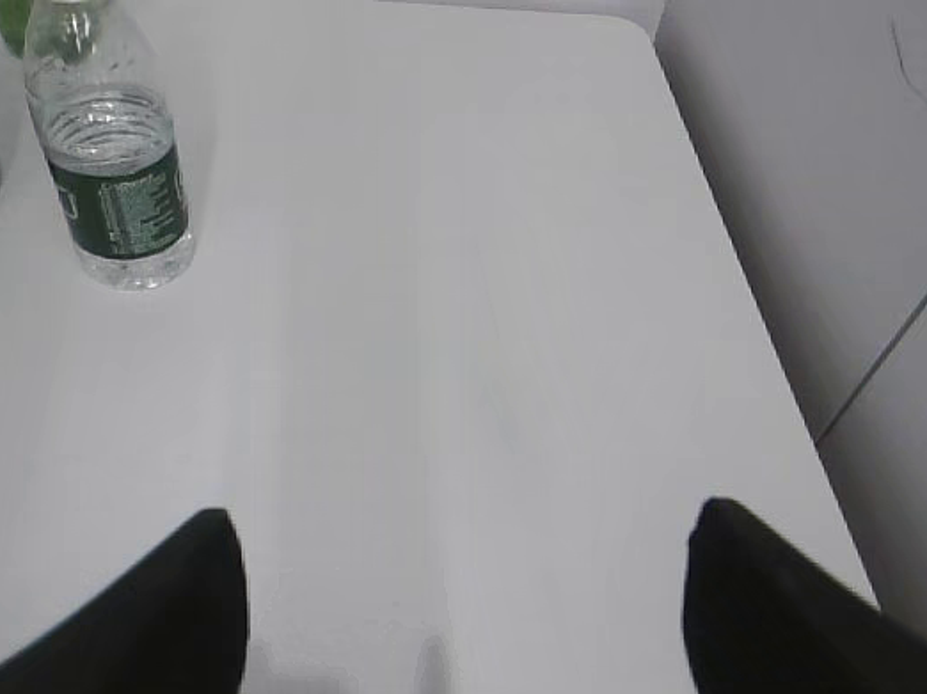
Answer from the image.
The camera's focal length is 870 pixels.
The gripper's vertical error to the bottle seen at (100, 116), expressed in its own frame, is 1.0 in up.
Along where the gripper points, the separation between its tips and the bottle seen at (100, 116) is 11.4 in.
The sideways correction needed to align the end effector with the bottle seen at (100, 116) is 6.0 in left.
